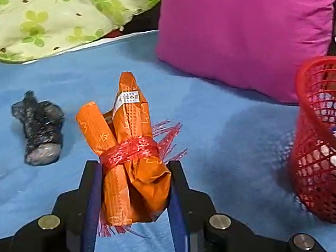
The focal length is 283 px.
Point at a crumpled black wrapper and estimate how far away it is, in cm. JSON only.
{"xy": [39, 129], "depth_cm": 40.3}
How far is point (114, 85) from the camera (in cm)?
57.5
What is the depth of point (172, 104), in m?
0.499
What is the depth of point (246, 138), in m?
0.413
